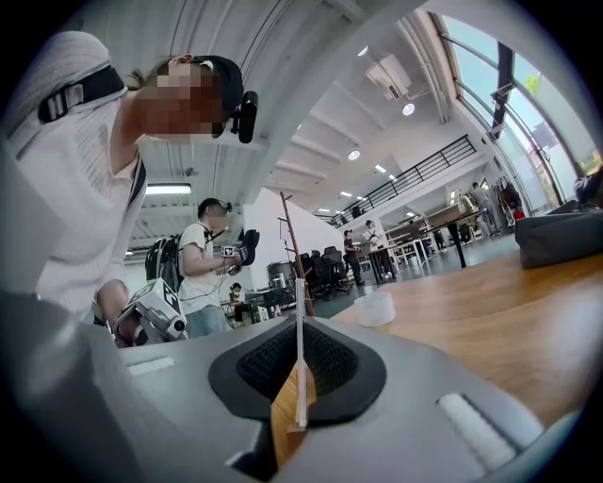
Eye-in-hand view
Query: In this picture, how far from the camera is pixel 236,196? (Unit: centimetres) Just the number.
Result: 294.8
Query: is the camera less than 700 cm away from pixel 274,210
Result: Yes.
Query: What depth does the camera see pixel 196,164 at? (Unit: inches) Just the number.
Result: 70.4
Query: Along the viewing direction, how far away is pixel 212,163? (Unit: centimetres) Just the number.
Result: 189.4
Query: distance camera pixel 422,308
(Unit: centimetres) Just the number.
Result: 28.8
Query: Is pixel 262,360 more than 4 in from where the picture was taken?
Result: No.
